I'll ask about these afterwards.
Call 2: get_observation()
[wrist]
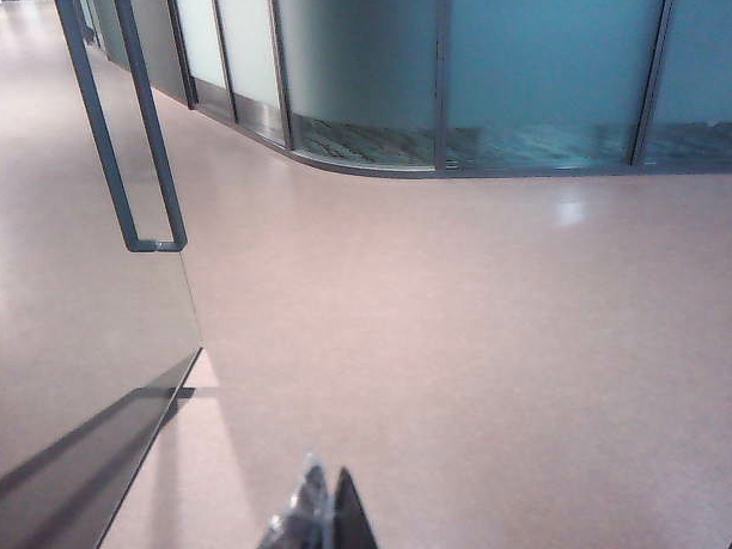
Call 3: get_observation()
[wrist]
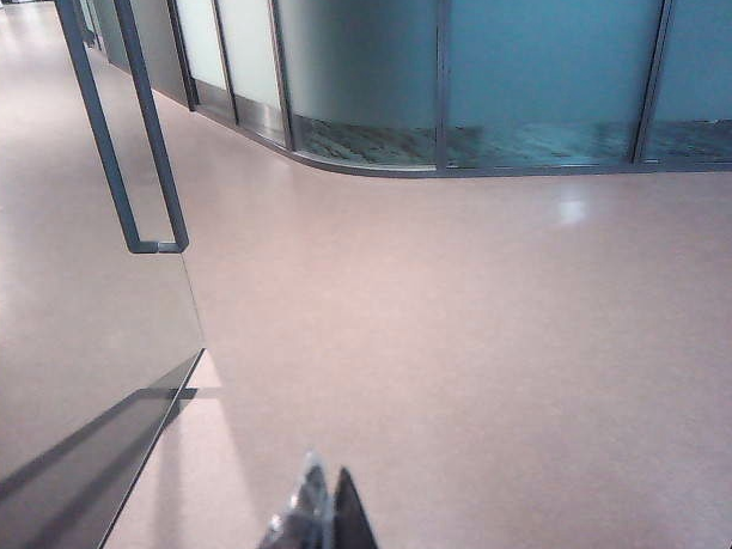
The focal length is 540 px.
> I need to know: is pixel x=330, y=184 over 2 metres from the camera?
yep
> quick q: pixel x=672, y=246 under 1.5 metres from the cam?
nope
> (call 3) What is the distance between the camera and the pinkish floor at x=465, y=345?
1.53 metres
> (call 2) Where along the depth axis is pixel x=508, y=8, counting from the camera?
2.17 metres
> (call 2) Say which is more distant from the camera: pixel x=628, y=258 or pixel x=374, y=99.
pixel x=374, y=99
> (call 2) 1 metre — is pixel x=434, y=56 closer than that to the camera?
nope
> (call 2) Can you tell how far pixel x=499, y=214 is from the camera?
2.24 metres
